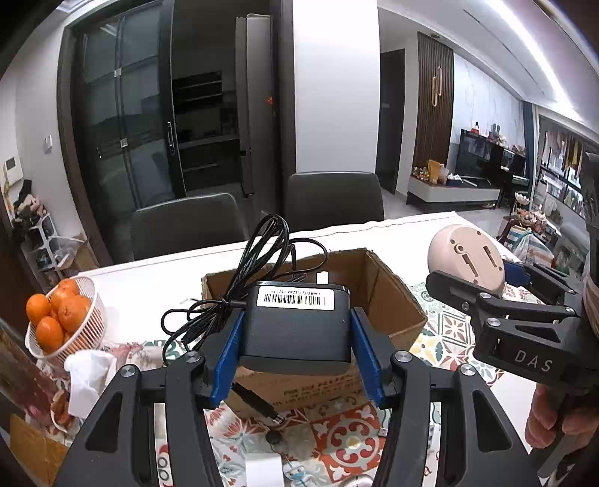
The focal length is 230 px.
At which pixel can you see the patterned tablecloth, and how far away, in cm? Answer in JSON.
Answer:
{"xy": [344, 438], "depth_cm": 22.8}

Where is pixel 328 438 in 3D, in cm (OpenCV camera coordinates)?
(4.1, 24.2, 23.0)

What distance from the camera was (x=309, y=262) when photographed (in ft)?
1.012

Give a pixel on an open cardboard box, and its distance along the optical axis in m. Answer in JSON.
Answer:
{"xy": [389, 296], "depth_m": 0.286}

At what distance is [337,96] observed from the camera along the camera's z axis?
1.154 m

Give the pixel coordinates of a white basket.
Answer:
[88, 326]

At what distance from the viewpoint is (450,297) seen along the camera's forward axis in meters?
0.112

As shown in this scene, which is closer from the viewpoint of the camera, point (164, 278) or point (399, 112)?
point (164, 278)

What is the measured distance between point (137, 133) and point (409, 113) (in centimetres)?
281.1

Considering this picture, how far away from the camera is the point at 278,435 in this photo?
23.4 centimetres

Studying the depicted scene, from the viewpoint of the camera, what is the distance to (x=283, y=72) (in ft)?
3.313

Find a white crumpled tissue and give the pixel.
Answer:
(88,375)

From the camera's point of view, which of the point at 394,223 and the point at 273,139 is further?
the point at 273,139

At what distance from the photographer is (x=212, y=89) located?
2.400 metres

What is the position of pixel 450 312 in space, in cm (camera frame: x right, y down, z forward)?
(32.0, 12.1, 39.2)

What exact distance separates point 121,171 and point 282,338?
5.374 feet

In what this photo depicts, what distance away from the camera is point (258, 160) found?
1.495 meters

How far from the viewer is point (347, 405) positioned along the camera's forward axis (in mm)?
269

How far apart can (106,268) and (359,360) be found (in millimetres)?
749

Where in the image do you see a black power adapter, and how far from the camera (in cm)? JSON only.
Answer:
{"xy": [298, 324], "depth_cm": 10.0}

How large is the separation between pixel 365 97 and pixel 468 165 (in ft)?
7.798

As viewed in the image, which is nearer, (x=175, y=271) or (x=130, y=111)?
(x=175, y=271)

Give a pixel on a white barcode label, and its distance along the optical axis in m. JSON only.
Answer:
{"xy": [296, 299], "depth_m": 0.107}
